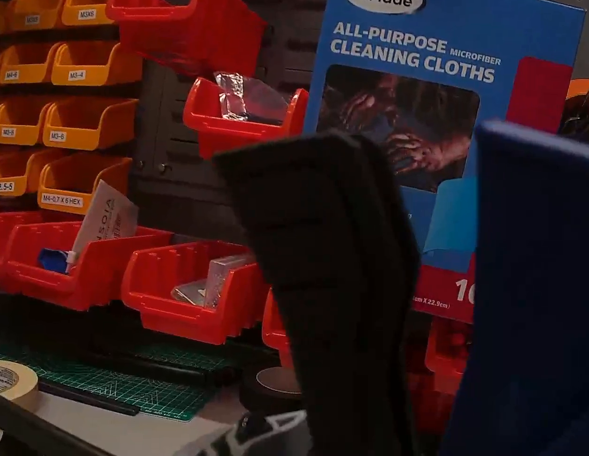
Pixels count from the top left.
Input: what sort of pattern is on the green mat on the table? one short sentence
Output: it has a grid of thin, pale lines.
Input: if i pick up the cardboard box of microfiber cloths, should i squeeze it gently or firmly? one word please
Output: gently
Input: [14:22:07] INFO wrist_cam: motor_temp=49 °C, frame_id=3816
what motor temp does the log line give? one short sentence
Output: the motor temp is 49 °C.
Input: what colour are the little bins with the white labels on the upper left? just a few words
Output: orange, slightly yellowish
Input: Which one's further back, pixel (x=553, y=245) or pixel (x=564, y=59)?
Output: Pixel (x=564, y=59).
Input: the cleaning-cloth box at pixel (x=449, y=42) further than 20 centimetres from cam
(Y/N)
Output: Y.
